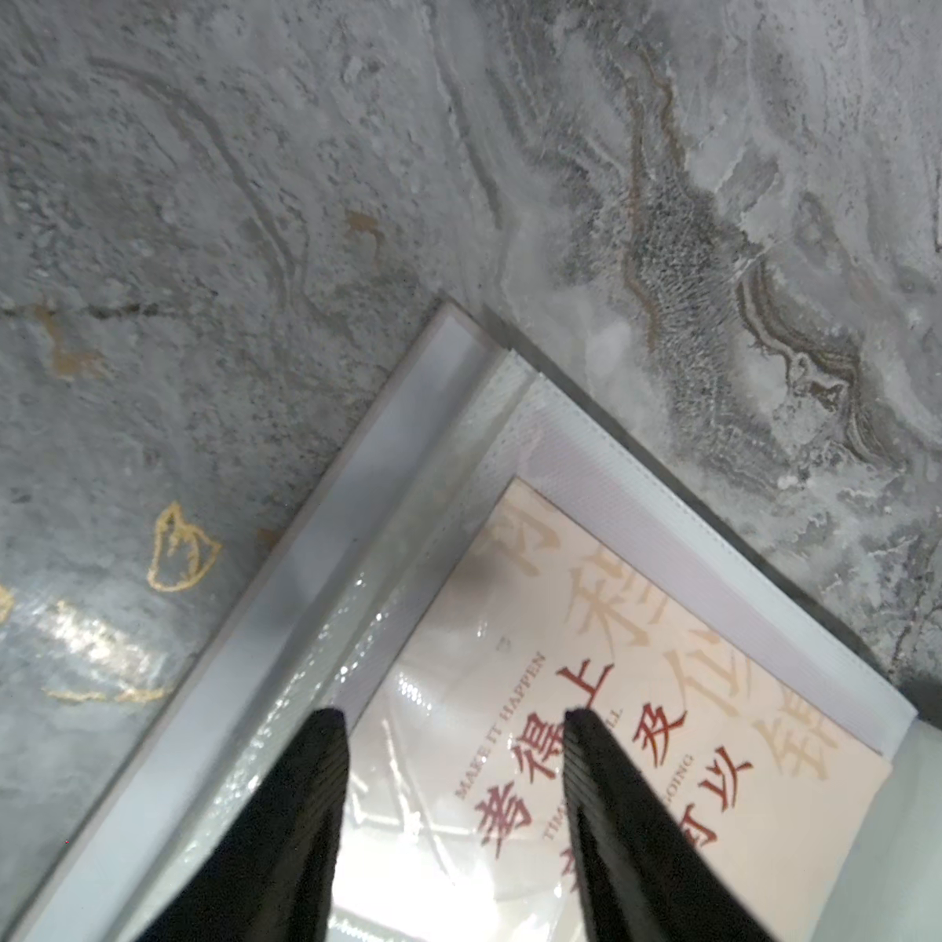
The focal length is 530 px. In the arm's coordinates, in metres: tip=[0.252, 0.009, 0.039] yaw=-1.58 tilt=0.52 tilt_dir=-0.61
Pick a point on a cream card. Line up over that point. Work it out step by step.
Cream card: at (546, 629)
Spot straight below the gripper: (429, 687)
Gap right in the picture ≈ 0.028 m
Gap up in the picture ≈ 0.009 m
Picture right, in the arm's axes = (cos(yaw), sin(yaw)) = (cos(-1.58), sin(-1.58)) = (-0.009, -1.000)
Picture up, in the arm's axes = (-sin(yaw), cos(yaw)) = (1.000, -0.009)
Move = gap right · picture right + gap up · picture up = 0.028 · (-0.009, -1.000) + 0.009 · (1.000, -0.009) = (0.009, -0.028) m
New position = tip + move = (0.252, 0.009) + (0.009, -0.028) = (0.261, -0.019) m
Length of the move = √(0.009² + (-0.028)²) = 0.029 m
Lined up to begin with (within 0.02 m)? 0.029 ≥ 0.02, so no
